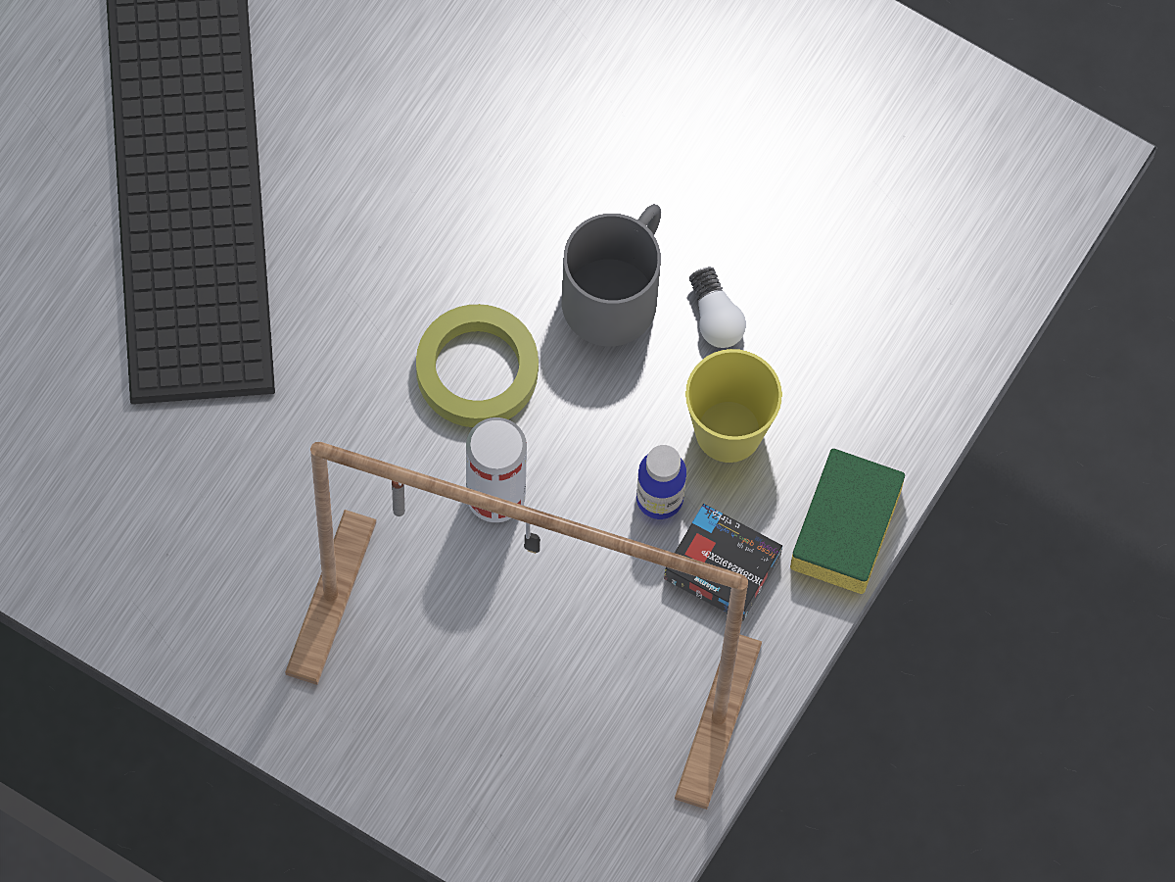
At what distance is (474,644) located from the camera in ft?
14.285

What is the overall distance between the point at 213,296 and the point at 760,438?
0.513m

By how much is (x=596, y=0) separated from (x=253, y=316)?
1.475ft

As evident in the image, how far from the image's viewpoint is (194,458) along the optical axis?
4.409 metres

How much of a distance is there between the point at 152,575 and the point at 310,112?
18.48 inches

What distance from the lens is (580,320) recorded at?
4422mm

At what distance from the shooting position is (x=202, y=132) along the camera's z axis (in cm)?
450.4

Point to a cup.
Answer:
(732, 403)

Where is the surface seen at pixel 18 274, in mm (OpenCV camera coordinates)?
(-517, -151, 4467)

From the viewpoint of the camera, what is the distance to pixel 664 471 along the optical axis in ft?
14.153

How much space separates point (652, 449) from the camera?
14.176ft

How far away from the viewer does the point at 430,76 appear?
4.544 m

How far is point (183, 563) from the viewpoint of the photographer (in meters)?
4.375

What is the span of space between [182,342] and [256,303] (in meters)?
0.076

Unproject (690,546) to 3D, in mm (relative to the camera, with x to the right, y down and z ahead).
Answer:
(91, 93, 4358)

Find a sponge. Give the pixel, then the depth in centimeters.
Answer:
(847, 520), 435.8 centimeters
